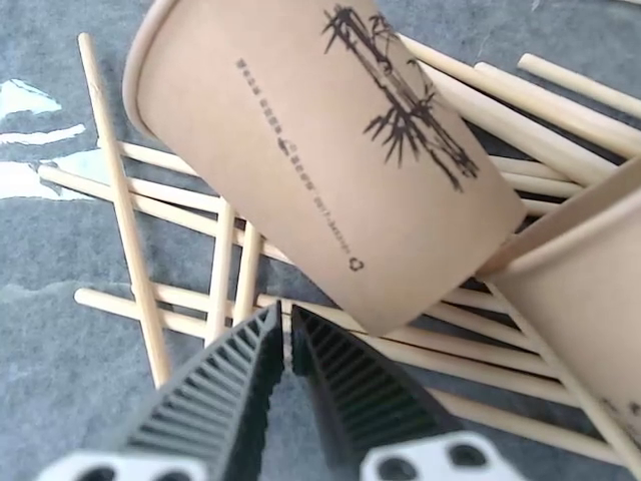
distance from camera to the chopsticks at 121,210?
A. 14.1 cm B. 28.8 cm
A
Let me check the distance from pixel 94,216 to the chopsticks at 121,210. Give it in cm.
1.3 cm
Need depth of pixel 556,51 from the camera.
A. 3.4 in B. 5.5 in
B
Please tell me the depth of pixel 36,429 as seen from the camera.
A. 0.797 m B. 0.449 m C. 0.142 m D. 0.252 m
C
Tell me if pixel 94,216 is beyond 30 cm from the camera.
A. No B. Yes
A
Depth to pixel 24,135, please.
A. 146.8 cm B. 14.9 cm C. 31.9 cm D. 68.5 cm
B
